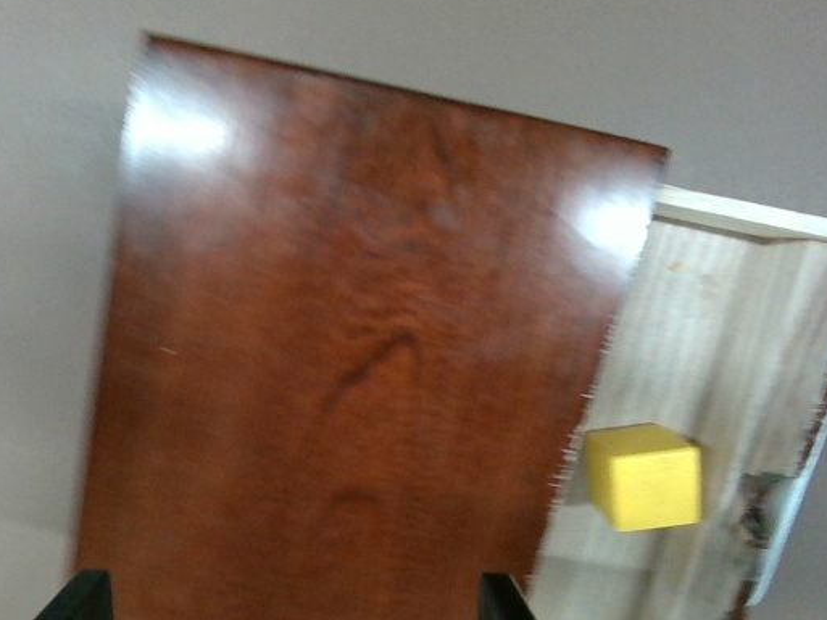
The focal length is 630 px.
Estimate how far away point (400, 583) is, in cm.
34.6
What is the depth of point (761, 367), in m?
0.365
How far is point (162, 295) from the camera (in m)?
0.323
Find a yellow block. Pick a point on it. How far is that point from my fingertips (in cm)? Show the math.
Where the fingertips would meet: pixel (294, 605), depth ≈ 16.4 cm
Yellow block: pixel (642, 467), depth ≈ 36.4 cm
Ahead = object depth − fingertip depth = 36.4 − 16.4 = 20.0 cm
Right of the fingertips ≈ 19.1 cm
Down from the fingertips ≈ -0.4 cm
Straight-line distance = √(ahead² + right² + down²) = √(20.0² + 19.1² + (-0.4)²) = 27.7 cm
